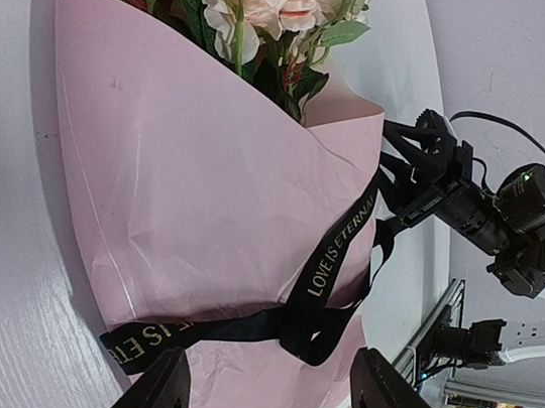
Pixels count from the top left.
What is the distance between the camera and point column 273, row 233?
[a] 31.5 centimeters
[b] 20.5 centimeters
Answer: [b]
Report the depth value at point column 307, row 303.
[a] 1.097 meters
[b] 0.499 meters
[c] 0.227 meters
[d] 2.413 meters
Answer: [c]
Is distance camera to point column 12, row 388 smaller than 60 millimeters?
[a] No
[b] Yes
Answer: [a]
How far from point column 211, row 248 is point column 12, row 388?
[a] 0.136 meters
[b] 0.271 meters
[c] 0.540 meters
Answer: [a]
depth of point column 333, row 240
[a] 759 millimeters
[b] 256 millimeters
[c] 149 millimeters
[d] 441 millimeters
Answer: [b]
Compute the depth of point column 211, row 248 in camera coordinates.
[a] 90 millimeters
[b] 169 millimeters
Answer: [b]
